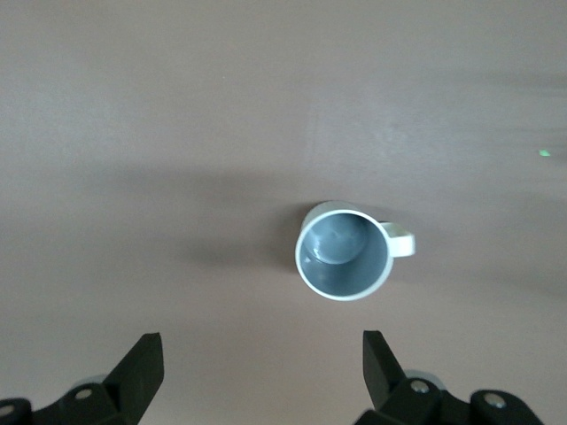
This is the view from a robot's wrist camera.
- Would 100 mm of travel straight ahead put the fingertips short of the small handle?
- yes
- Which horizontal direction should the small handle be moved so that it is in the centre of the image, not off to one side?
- left
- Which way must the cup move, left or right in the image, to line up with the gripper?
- left
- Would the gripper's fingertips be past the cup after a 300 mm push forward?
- yes
